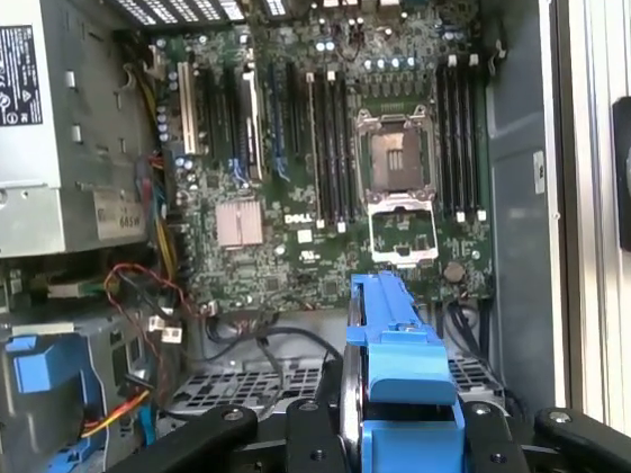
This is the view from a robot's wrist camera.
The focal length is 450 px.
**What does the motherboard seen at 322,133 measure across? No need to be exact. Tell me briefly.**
Looks like 32 centimetres.

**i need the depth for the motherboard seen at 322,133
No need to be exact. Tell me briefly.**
Looks like 44 centimetres.

